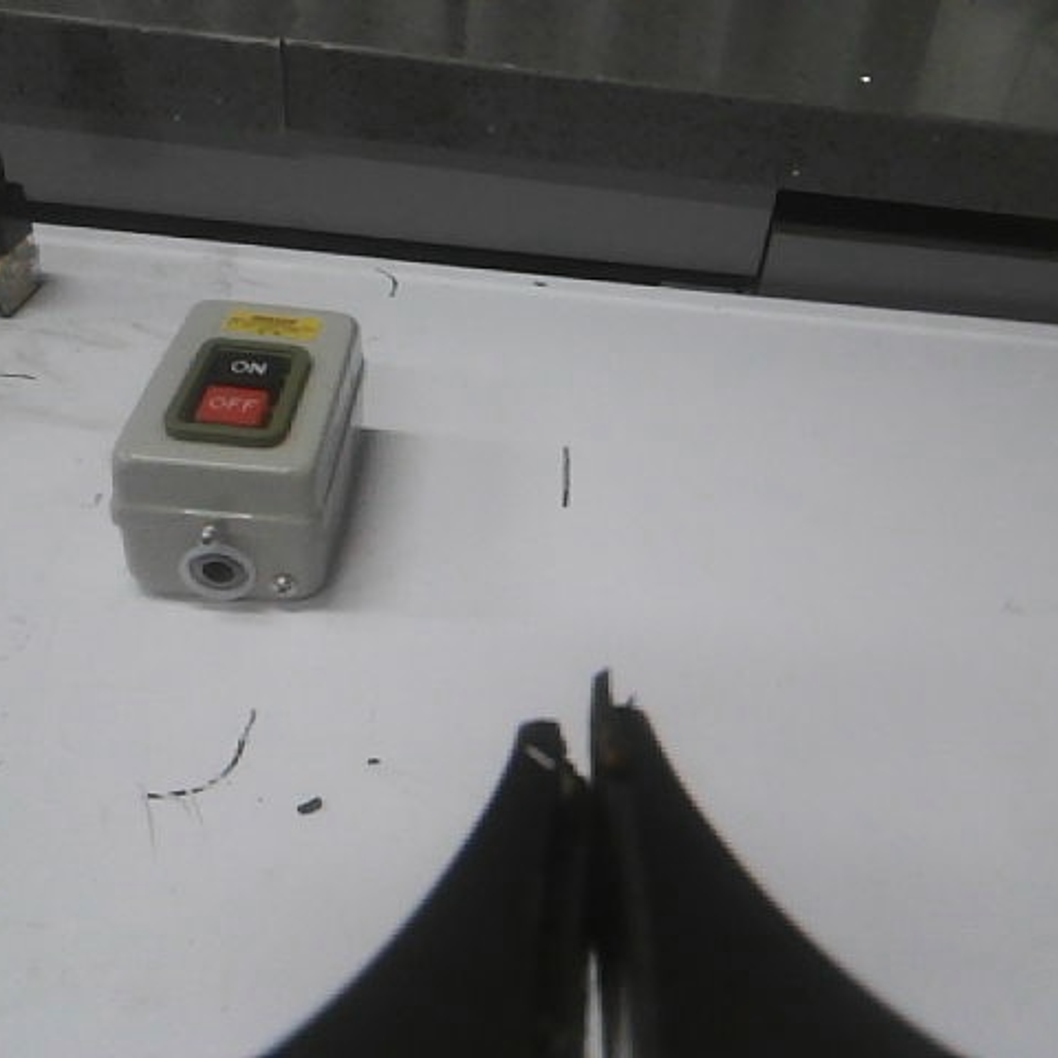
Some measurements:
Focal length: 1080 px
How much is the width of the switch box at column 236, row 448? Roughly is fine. 0.07 m.
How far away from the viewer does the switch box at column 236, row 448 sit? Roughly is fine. 0.30 m.
